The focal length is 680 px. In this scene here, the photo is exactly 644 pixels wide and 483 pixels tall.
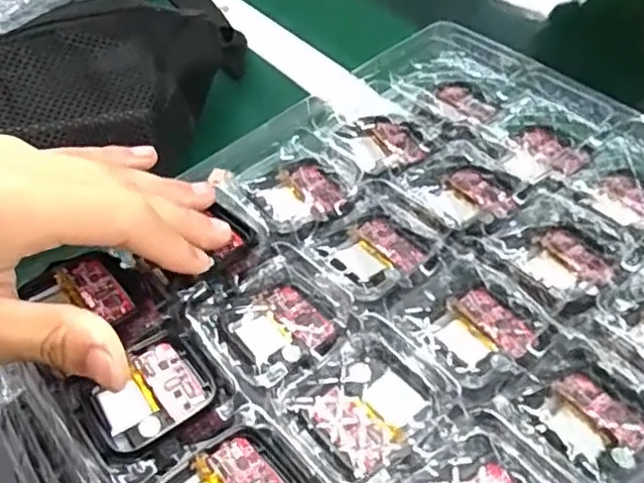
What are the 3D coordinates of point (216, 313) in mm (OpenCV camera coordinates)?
(-43, 29, 268)

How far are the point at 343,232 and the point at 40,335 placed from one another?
137 mm

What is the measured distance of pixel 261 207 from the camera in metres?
0.307

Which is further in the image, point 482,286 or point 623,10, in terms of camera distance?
point 623,10

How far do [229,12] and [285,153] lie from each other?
31.4cm

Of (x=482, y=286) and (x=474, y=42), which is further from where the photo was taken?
(x=474, y=42)

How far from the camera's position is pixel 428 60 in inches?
14.87

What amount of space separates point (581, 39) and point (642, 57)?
0.104 m

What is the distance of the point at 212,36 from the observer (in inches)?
19.06

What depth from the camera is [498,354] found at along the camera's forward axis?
0.267 metres

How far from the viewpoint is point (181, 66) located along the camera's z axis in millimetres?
426

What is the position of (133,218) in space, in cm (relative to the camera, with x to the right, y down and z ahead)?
(-6.8, -0.8, 23.7)

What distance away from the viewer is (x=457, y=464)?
0.755 feet

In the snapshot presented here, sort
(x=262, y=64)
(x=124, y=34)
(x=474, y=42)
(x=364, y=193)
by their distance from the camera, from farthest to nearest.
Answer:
1. (x=262, y=64)
2. (x=124, y=34)
3. (x=474, y=42)
4. (x=364, y=193)

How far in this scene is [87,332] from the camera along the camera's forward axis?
0.716 ft

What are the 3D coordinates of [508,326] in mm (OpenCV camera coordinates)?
(70, 32, 275)

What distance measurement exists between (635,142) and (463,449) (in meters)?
0.178

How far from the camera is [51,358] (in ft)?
0.718

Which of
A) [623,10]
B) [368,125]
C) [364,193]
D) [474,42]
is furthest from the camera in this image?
[623,10]

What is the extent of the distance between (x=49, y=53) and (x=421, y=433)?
31.0 centimetres

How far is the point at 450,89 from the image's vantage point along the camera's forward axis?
386mm

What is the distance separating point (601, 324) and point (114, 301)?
182 millimetres
